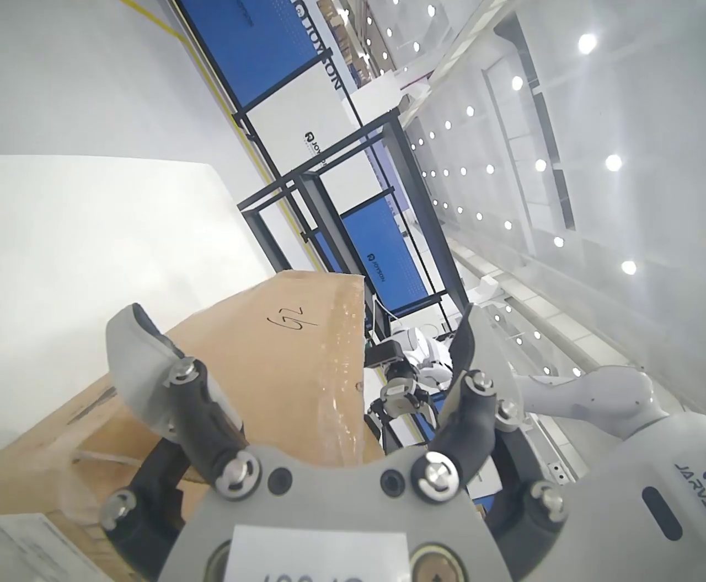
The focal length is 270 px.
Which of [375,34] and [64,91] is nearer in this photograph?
[64,91]

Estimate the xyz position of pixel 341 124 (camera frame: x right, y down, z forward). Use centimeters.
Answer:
(4.4, -174.1, 263.2)

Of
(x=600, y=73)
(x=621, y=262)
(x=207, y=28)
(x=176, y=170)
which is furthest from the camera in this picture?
(x=621, y=262)

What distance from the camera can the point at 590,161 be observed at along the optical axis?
11.790 feet

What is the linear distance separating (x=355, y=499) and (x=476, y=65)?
6083 mm

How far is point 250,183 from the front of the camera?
2436 millimetres

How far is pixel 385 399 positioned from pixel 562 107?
5.225 meters

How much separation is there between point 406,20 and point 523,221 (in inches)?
160.89

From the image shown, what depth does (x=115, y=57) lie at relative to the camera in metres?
1.382

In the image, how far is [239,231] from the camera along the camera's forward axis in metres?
0.654

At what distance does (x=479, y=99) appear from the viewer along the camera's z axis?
4.435 meters

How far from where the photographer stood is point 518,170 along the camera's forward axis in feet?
15.056

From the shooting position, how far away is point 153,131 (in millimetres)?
1497

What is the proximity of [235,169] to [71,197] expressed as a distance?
7.555 feet

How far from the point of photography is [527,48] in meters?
3.371

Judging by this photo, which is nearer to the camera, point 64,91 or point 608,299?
point 64,91

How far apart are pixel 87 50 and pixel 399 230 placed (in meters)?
2.788

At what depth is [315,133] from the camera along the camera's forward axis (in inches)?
105.58

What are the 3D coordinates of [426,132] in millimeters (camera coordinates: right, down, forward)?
(1826, -3342, 5285)

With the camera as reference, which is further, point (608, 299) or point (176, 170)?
point (608, 299)

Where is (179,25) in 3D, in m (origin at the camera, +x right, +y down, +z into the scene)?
(-1.511, -2.589, 2.286)

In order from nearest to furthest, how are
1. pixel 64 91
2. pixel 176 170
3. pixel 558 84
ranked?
pixel 176 170 → pixel 64 91 → pixel 558 84

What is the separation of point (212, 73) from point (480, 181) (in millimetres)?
5061
